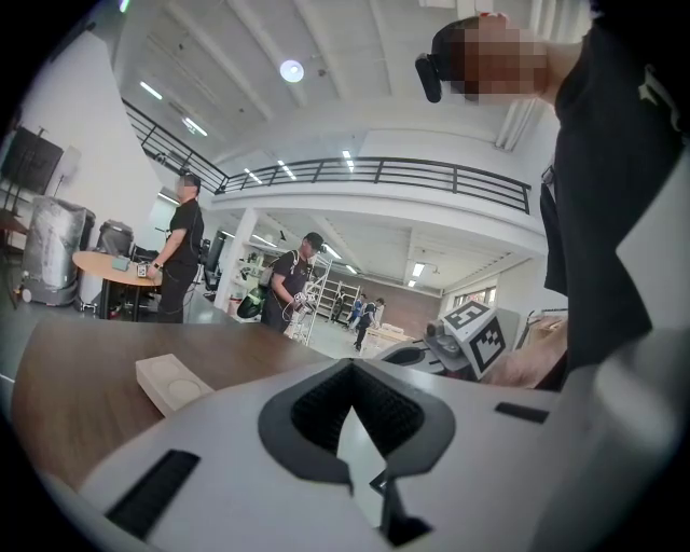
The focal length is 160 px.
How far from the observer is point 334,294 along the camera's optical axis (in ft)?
19.46

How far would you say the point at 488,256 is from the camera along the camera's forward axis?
8.505ft

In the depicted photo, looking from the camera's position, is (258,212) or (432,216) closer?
(432,216)

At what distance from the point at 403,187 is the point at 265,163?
21.433 ft

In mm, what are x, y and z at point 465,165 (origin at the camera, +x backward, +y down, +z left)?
(-2143, -1949, -2049)

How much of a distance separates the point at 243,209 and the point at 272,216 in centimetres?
84.0

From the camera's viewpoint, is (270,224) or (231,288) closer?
(231,288)

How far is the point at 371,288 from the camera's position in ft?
19.74

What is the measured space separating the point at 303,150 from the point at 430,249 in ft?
17.51

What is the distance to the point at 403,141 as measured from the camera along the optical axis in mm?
2609

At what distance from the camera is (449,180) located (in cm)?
209.5

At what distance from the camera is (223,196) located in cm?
350.5

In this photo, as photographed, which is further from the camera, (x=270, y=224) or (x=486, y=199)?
(x=270, y=224)

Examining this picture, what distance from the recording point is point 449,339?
0.634ft

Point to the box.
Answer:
(167, 382)

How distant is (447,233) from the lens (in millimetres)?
1967

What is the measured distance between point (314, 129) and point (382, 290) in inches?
222.40

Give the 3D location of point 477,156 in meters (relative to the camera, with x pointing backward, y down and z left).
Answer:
(-2.103, -2.209, -2.373)
